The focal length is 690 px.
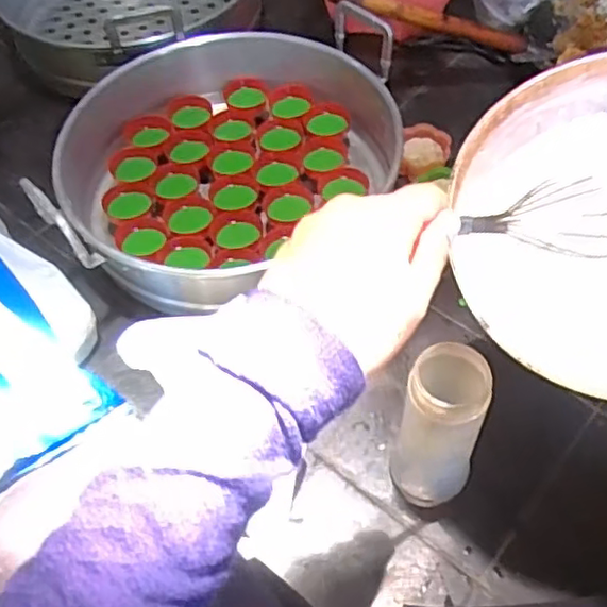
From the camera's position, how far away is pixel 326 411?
260 mm

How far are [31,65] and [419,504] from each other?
0.737 m

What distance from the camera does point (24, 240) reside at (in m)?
0.778

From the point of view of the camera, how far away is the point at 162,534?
0.234m

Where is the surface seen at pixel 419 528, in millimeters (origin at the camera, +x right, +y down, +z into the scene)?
(98, 191, 583)

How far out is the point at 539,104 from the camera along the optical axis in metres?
0.481

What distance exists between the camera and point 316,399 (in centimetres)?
25.0

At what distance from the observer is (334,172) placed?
767 mm

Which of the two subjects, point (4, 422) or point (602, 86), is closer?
point (602, 86)

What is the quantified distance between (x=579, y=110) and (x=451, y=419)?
23.6 cm

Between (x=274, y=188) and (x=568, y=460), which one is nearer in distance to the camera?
(x=568, y=460)

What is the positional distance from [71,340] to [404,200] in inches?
16.69

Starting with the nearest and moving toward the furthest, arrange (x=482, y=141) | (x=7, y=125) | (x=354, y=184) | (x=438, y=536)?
(x=482, y=141) → (x=438, y=536) → (x=354, y=184) → (x=7, y=125)

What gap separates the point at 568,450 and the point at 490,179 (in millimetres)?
262

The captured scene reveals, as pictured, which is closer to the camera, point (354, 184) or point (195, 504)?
point (195, 504)

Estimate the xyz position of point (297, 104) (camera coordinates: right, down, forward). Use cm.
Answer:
(-0.8, -24.0, 83.2)

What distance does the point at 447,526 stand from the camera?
22.91 inches

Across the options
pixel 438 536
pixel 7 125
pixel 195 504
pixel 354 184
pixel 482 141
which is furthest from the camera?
pixel 7 125

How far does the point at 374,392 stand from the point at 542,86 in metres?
0.306

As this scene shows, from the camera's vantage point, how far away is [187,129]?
0.817 m

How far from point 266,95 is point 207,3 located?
0.861ft

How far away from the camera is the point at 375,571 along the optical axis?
0.562 meters

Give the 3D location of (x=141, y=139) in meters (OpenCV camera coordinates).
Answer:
(-0.188, -0.191, 0.804)
